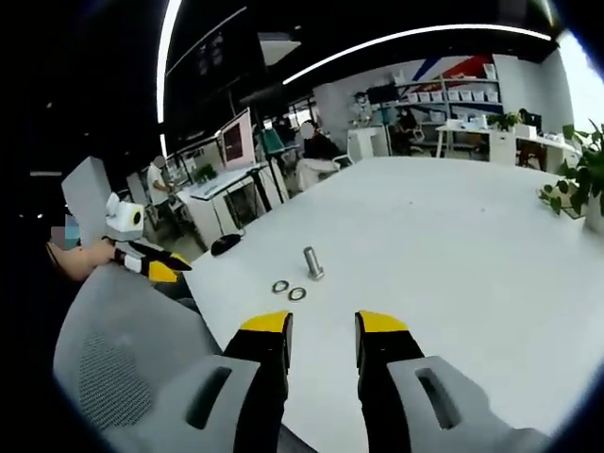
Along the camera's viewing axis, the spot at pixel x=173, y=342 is 214 mm out.
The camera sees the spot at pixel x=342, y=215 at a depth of 598 mm.
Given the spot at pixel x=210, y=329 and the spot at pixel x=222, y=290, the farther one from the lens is the spot at pixel x=222, y=290.
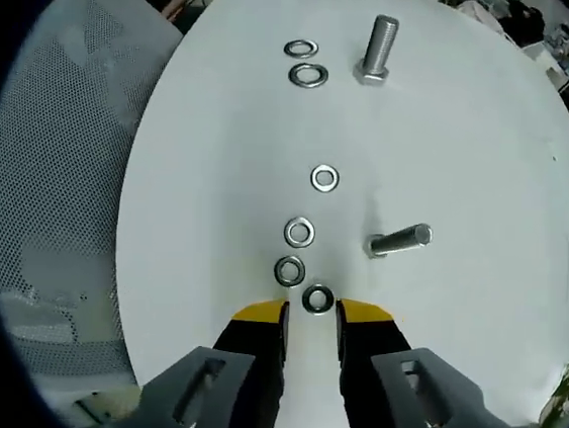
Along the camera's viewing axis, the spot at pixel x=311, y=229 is 135 mm out.
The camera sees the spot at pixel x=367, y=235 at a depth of 131 mm.
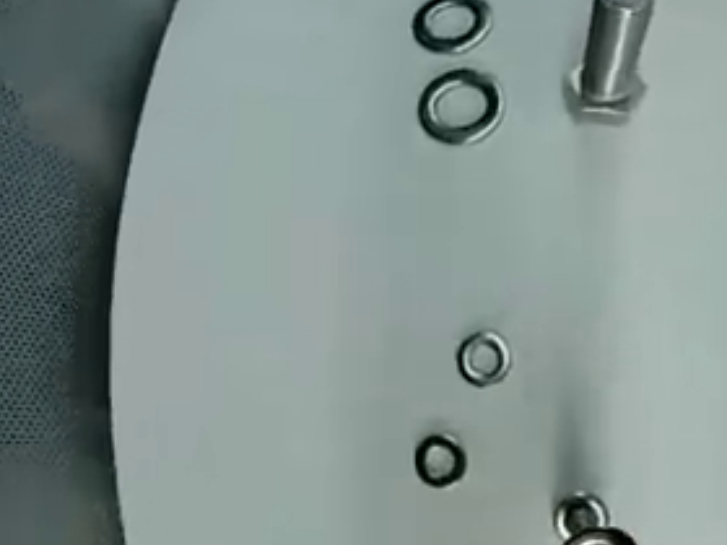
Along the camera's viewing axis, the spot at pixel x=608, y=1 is 143 mm out.
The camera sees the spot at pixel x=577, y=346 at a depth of 184 mm.
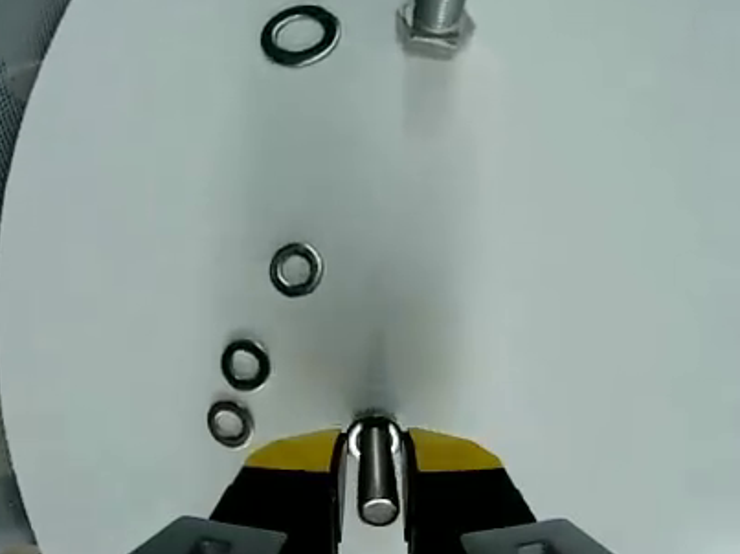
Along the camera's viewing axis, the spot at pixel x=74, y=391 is 137 mm out.
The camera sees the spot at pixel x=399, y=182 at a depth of 141 mm.
